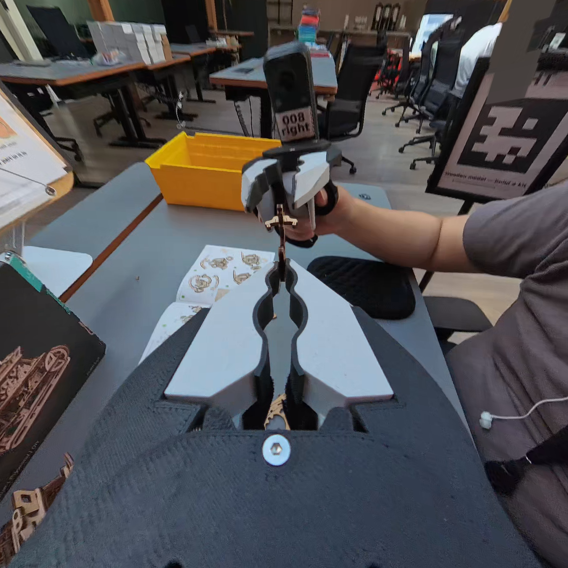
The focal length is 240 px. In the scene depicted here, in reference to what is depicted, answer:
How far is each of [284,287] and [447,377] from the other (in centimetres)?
26.7

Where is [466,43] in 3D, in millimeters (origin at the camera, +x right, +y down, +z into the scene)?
(1666, -2198, 2176)

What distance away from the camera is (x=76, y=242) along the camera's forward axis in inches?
18.43

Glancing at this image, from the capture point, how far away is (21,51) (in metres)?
3.408

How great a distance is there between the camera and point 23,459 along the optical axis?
0.235 metres

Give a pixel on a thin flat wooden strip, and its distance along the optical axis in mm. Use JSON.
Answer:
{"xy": [281, 245], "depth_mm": 149}

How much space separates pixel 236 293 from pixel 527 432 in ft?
1.321

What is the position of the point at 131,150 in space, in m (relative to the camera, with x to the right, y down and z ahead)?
(-1.745, -1.535, 2.732)

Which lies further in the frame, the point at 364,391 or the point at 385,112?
the point at 385,112

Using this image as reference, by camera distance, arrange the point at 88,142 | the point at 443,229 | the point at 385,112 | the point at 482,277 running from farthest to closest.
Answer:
the point at 385,112
the point at 88,142
the point at 482,277
the point at 443,229

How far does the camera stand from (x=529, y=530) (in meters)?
0.280

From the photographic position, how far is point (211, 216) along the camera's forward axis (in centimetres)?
55.5

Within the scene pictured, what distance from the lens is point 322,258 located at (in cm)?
44.6

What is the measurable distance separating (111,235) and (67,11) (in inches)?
255.83

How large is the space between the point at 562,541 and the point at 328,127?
2480mm

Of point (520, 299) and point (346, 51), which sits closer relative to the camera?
point (520, 299)

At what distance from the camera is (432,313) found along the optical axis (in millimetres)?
550

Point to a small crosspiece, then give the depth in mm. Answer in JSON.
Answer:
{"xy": [281, 222], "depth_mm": 144}

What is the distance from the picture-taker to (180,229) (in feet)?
1.689

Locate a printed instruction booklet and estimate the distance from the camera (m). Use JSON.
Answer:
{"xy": [221, 270], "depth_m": 0.426}

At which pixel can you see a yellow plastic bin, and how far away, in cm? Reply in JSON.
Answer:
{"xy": [196, 172], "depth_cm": 50.2}

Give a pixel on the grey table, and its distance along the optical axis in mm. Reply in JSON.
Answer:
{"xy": [129, 233], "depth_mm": 499}
